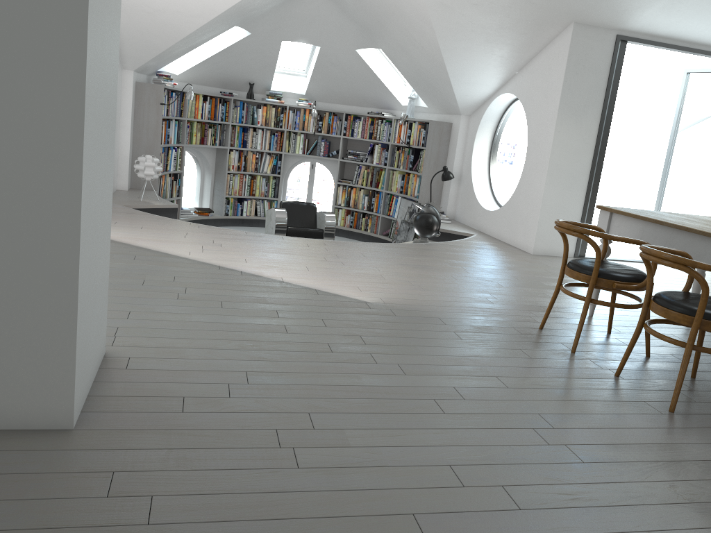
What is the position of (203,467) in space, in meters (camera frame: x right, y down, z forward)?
(-0.49, 0.71, 1.98)

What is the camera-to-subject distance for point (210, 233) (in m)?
5.74

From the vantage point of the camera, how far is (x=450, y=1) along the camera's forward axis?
601cm

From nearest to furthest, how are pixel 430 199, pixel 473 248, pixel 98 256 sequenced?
pixel 98 256, pixel 473 248, pixel 430 199

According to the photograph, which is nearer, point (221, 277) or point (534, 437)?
point (534, 437)

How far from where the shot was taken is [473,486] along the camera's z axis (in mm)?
2066

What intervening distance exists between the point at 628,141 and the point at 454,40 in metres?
16.4

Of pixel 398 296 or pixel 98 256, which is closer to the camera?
pixel 98 256

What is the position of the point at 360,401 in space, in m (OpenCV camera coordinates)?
(0.02, 0.65, 2.60)

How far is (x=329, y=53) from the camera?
9183mm

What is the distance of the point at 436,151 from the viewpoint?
891cm

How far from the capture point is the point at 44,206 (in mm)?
1940

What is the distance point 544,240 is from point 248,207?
516 centimetres

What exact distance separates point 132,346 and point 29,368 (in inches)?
33.6

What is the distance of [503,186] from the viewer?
76.5 ft

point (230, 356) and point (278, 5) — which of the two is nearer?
point (230, 356)

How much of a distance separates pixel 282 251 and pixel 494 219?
335 centimetres

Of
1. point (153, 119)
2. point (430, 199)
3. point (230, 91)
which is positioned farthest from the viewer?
point (230, 91)

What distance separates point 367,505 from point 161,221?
4720 millimetres

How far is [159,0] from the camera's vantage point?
19.9ft

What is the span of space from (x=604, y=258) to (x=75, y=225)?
3.23 m

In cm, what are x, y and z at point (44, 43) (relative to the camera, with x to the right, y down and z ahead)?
(-93, -61, 184)

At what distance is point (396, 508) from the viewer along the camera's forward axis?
1.89m
